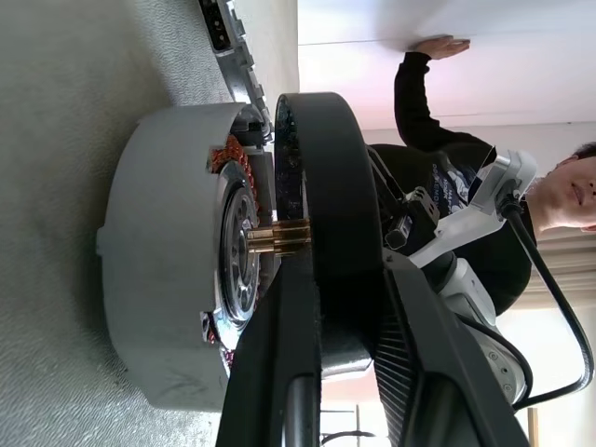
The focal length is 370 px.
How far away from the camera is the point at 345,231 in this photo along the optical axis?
74 mm

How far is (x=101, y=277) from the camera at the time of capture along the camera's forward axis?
3.26 inches

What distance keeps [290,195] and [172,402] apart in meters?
0.098

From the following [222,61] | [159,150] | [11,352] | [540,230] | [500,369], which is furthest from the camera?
[540,230]

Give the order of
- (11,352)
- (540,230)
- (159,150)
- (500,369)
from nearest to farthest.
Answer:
(11,352) → (159,150) → (500,369) → (540,230)

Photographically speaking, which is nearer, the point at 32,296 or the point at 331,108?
the point at 32,296

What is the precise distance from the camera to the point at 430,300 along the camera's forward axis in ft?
0.229

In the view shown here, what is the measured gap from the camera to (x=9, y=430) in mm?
61

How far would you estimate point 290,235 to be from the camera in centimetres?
10.6

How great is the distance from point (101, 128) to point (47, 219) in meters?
0.027

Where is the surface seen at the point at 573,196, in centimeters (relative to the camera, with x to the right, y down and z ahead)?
(61.8, -6.4, 81.4)

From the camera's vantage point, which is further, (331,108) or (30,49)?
(331,108)

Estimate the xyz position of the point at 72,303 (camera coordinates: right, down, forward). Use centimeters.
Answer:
(-4.6, 1.6, 7.4)

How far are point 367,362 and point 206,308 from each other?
3.8cm

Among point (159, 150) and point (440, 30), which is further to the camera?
point (440, 30)

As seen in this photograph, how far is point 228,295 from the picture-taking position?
8.6 centimetres

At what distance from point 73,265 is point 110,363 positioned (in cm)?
2.7

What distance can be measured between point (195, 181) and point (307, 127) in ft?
0.092

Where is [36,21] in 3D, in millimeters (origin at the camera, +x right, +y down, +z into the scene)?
(-48, -37, 66)

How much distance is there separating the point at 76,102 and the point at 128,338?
0.051 metres

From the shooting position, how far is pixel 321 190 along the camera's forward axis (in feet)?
0.249

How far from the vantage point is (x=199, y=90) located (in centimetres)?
14.6

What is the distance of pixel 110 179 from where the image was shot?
0.087 metres
